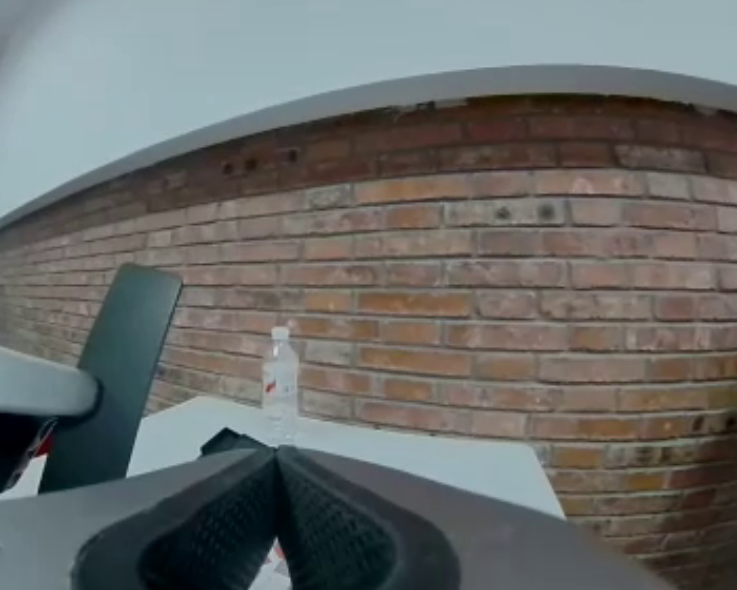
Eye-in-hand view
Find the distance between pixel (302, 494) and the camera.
About 8.8 centimetres
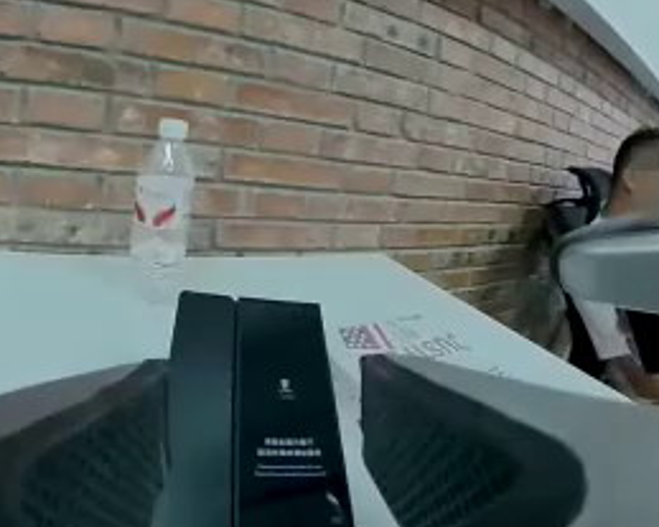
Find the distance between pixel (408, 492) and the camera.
About 8.4 centimetres
